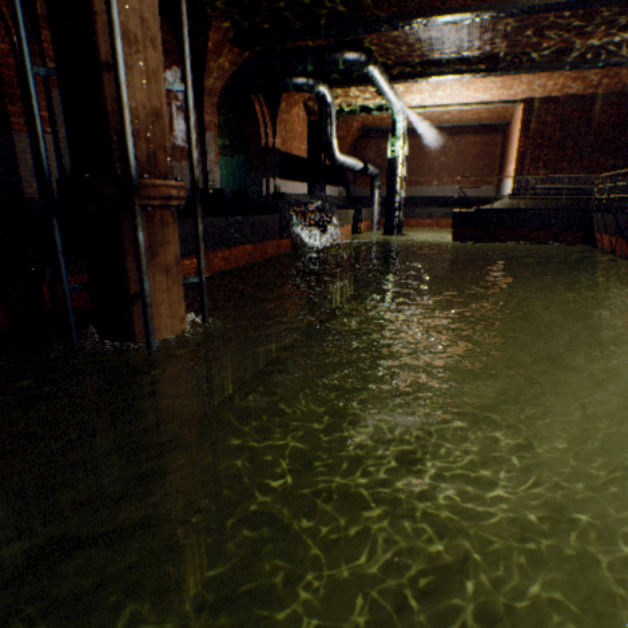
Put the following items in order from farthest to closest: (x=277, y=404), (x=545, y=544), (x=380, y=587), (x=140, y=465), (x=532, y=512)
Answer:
(x=277, y=404), (x=532, y=512), (x=545, y=544), (x=380, y=587), (x=140, y=465)

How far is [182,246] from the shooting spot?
826cm

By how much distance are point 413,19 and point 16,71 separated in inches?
323

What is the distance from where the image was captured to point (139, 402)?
196 inches

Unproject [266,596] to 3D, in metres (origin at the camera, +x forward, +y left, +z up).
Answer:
(6.07, 0.70, -4.18)

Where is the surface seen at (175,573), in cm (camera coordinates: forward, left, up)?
(533, 178, -337)

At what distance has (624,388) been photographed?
36.6 ft

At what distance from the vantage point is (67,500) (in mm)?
6348

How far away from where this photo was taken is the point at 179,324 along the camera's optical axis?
16.8ft

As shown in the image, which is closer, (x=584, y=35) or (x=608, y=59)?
(x=584, y=35)

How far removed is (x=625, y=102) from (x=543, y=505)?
16.9 meters

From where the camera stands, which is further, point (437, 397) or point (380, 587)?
point (437, 397)

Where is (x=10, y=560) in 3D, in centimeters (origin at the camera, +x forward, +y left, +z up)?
(532, 390, -318)

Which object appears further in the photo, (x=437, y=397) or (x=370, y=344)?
(x=370, y=344)

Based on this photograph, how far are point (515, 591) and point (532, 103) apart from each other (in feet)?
60.5

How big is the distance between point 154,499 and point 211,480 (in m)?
2.88

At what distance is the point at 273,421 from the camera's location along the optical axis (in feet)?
34.0

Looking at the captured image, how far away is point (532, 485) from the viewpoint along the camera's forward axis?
8553 millimetres

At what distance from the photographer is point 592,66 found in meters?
13.4

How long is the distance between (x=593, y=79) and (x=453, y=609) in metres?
18.6

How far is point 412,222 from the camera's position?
92.3 ft

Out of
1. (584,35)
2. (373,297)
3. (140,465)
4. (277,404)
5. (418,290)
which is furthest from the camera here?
(418,290)

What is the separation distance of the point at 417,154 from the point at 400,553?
89.1 feet
